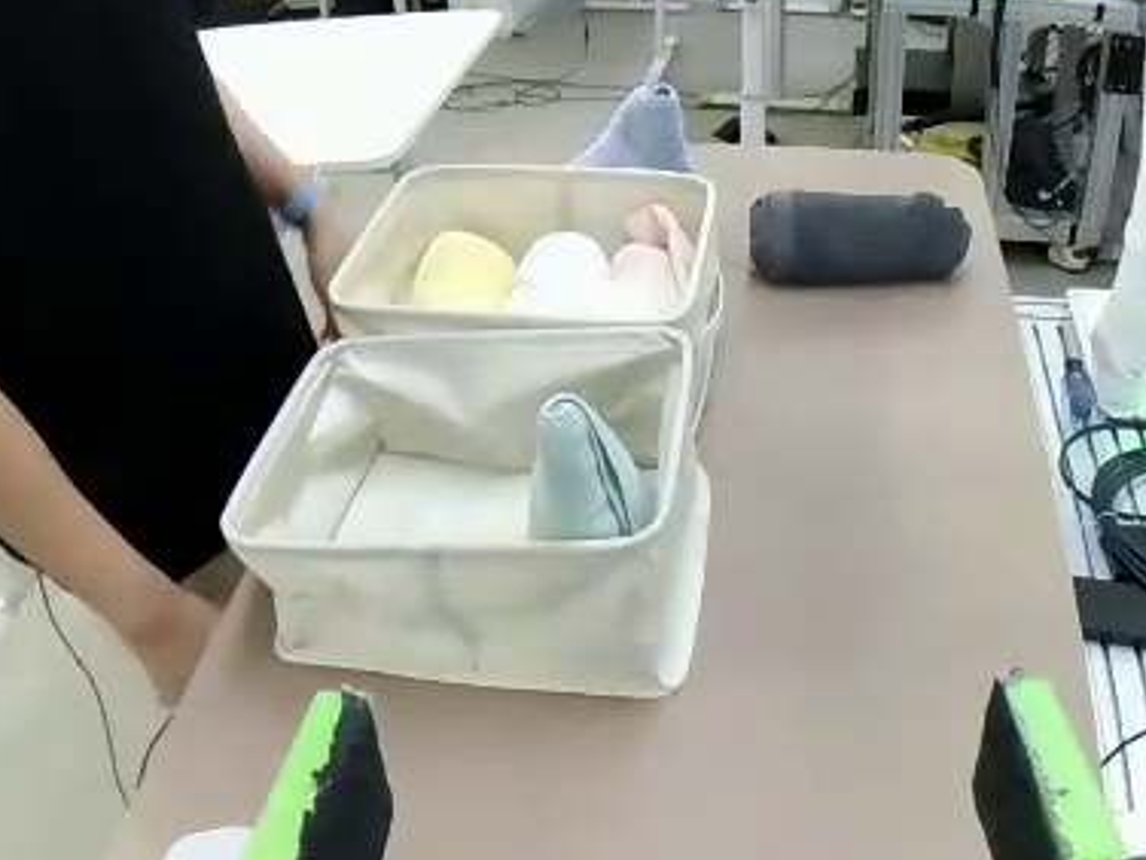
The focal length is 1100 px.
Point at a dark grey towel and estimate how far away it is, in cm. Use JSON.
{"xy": [812, 236], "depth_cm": 100.4}
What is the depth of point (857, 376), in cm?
92.9
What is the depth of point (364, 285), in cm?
87.1
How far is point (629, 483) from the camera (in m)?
0.635
